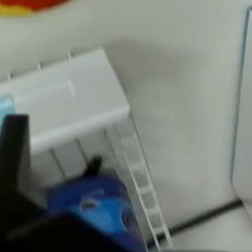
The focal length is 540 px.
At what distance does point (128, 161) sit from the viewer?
0.665m

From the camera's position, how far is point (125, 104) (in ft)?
1.610

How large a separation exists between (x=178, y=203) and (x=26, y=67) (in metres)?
0.356

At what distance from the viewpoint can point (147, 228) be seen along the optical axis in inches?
30.48

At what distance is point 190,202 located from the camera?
2.714ft

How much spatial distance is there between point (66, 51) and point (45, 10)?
63 millimetres

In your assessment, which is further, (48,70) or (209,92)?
(209,92)

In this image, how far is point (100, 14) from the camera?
21.77 inches

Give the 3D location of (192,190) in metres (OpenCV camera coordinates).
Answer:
(0.094, 0.091, 0.805)

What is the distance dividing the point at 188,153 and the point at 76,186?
0.527ft

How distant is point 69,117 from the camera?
496mm

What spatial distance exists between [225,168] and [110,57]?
0.286 m

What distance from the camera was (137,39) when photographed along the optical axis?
59.0 centimetres

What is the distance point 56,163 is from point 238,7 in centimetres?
29.2

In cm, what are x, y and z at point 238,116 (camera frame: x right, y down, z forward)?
(14.4, -1.4, 72.0)

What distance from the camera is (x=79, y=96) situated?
51.2 cm

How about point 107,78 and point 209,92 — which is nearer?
point 107,78

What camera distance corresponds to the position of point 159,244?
31.55 inches

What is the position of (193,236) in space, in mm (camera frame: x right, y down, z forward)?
(99, 166, 850)

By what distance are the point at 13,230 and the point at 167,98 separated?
0.573 meters
